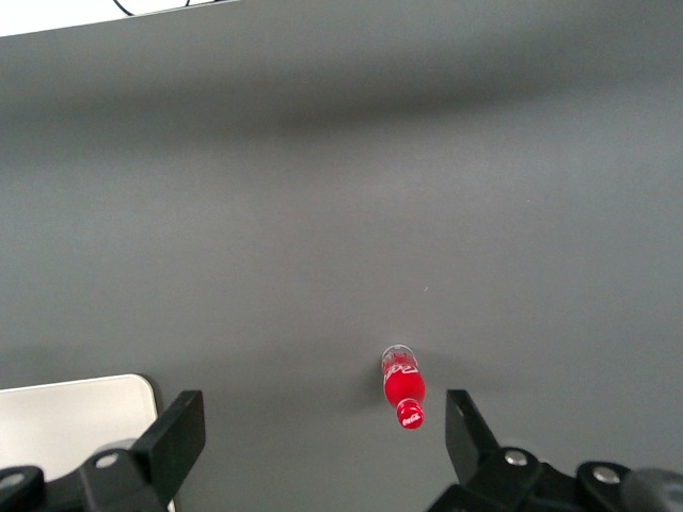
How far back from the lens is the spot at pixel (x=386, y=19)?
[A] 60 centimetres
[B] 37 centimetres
A
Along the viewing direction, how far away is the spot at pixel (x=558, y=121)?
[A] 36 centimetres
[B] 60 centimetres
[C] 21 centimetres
B
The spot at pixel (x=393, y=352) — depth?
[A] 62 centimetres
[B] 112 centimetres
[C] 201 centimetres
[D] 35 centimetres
A
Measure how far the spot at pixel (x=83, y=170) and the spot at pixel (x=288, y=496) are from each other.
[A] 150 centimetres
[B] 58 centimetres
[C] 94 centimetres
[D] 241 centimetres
B
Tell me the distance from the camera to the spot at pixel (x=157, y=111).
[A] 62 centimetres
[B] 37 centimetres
A
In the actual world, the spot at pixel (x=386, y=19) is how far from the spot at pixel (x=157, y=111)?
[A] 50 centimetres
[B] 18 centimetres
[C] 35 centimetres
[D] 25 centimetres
C
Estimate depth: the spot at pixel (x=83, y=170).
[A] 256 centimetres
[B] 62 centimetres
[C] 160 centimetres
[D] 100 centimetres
B
